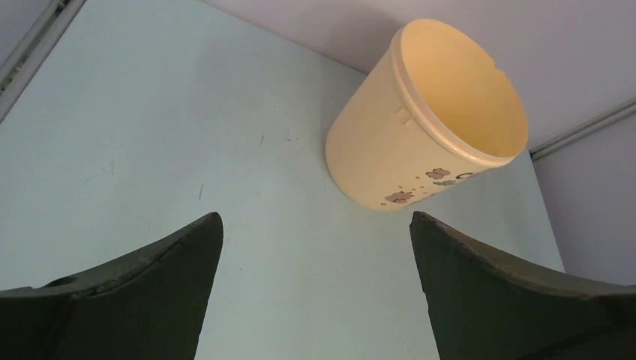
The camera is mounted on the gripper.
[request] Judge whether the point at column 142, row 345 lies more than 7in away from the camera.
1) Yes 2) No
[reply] 2
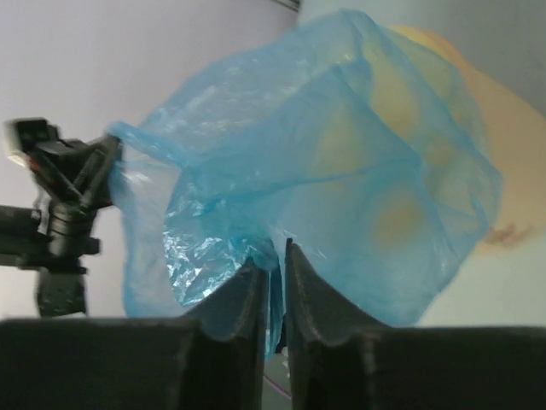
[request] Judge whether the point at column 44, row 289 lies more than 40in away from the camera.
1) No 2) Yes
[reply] 1
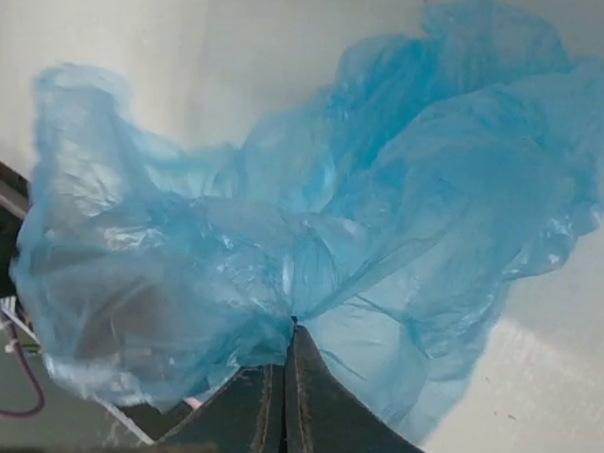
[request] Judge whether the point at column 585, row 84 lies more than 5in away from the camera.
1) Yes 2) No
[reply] 1
